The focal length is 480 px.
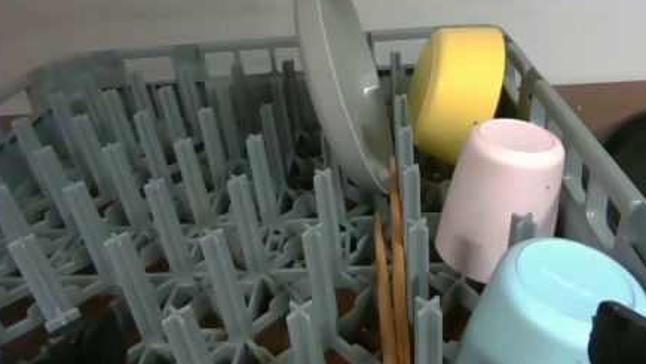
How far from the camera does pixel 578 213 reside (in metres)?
0.282

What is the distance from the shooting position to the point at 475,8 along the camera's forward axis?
0.548m

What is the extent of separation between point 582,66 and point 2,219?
624 mm

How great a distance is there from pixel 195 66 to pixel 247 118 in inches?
3.48

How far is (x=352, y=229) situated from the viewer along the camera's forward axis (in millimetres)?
364

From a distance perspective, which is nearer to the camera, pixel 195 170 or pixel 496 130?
pixel 496 130

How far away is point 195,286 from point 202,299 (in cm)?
2.1

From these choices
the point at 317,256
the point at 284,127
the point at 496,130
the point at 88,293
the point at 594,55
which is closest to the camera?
the point at 317,256

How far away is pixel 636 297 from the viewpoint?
17.5 cm

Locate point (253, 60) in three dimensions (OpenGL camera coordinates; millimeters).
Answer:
(-78, 138, -548)

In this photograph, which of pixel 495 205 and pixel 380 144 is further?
pixel 380 144

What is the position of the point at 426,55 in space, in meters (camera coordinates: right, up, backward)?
(0.083, 0.101, -0.376)

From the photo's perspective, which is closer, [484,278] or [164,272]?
[484,278]

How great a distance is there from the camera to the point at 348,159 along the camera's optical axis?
1.010 ft

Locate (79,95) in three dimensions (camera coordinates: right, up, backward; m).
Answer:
(-0.270, 0.097, -0.553)

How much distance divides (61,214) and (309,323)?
11.07 inches

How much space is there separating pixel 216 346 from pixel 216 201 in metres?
0.155

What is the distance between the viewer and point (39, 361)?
0.077 meters

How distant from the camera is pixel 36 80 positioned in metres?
0.508

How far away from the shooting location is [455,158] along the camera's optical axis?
36.4 cm

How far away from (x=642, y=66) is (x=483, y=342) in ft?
1.770

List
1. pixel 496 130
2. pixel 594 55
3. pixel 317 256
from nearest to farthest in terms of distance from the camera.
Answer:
pixel 317 256
pixel 496 130
pixel 594 55

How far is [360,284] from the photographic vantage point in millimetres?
317
